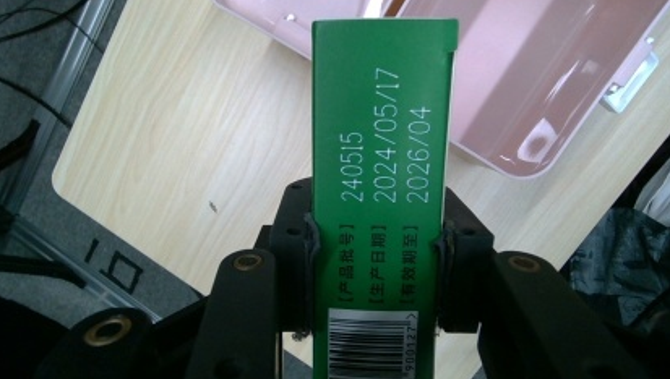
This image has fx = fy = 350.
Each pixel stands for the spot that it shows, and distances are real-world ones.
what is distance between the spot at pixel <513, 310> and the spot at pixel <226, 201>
Around 41.4 cm.
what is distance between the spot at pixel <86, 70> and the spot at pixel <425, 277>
Around 138.6 cm.
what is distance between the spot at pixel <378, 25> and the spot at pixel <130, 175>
Around 47.5 cm.
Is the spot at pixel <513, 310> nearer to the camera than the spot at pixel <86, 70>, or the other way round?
The spot at pixel <513, 310>.
